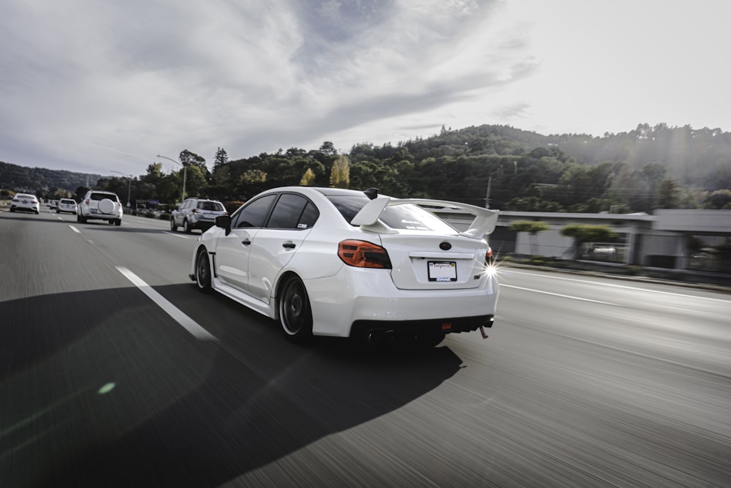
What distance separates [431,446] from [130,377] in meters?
2.20

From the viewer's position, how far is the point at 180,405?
284 centimetres

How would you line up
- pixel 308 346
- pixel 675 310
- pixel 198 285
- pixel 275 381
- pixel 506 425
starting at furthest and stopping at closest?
pixel 675 310 → pixel 198 285 → pixel 308 346 → pixel 275 381 → pixel 506 425

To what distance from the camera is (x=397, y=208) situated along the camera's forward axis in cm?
473

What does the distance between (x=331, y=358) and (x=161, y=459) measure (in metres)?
1.85

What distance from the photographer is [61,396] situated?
288cm

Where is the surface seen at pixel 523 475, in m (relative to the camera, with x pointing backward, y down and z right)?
(-2.27, 1.15, 0.78)

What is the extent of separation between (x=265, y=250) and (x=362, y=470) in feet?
9.65

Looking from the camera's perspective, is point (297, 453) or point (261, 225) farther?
point (261, 225)

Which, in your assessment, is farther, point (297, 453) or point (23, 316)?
point (23, 316)

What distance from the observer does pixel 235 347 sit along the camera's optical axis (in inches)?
161

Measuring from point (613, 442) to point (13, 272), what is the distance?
8887mm

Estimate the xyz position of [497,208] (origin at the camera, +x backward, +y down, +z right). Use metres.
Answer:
(-5.54, -0.43, 1.60)

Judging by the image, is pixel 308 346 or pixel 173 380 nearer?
pixel 173 380

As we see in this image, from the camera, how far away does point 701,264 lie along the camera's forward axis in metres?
21.4

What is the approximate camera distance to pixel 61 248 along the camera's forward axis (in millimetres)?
11586

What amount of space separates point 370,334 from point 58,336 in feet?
9.61

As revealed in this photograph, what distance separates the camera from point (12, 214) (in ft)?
103

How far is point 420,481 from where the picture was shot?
2.17 meters

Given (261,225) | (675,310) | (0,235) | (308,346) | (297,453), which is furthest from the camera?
(0,235)

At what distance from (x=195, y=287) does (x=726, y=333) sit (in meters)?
7.77

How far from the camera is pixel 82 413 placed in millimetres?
2680

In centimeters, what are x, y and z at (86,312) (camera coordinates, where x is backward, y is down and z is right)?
(-523, 78, -319)
